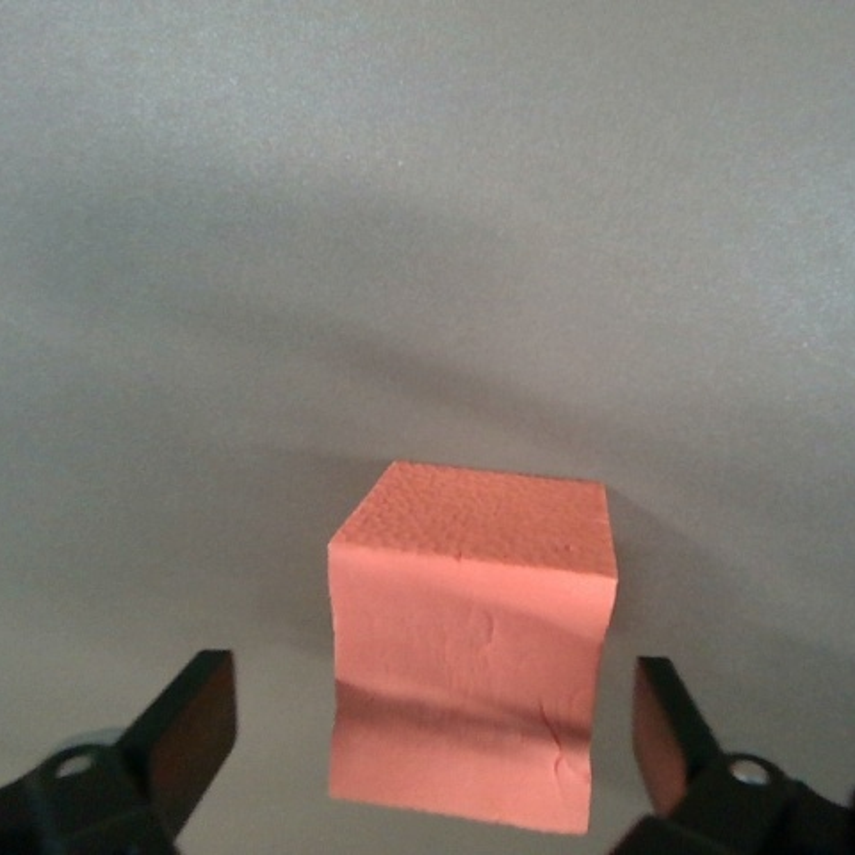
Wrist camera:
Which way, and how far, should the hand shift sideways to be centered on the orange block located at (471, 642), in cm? 0.9 to the right
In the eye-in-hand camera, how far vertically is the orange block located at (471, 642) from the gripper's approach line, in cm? 2.2 up
